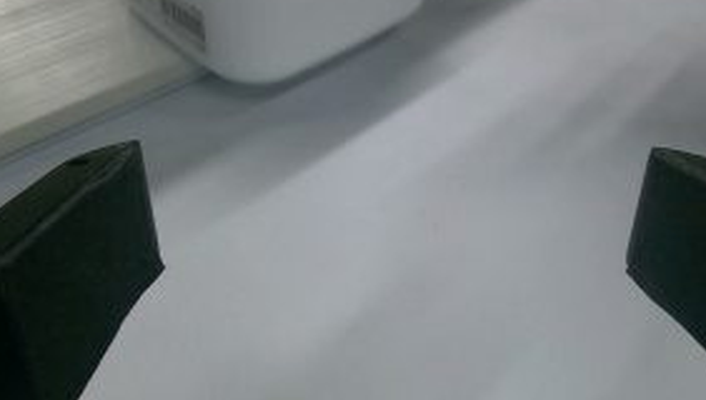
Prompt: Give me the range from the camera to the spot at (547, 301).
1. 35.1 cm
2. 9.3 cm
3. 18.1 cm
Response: 3

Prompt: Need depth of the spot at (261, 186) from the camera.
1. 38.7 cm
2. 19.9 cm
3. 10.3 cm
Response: 2

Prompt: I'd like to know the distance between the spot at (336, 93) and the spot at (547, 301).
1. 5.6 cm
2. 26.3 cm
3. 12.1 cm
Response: 3

